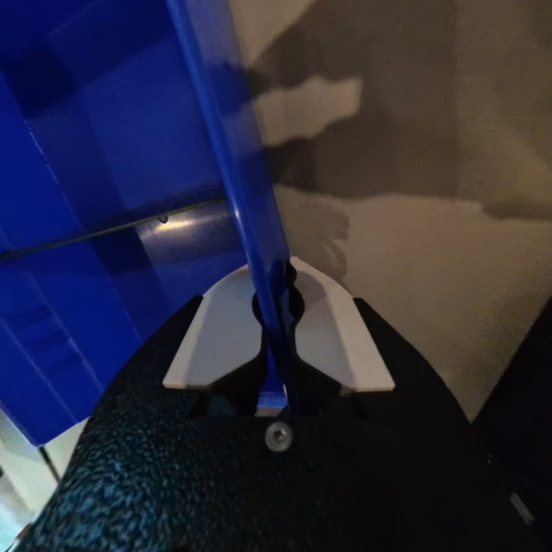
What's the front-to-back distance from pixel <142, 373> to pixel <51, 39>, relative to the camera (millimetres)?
91 millimeters

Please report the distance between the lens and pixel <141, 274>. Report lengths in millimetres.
214 millimeters

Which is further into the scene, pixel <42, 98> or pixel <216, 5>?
Pixel <42, 98>

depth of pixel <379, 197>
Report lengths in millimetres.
152 millimeters

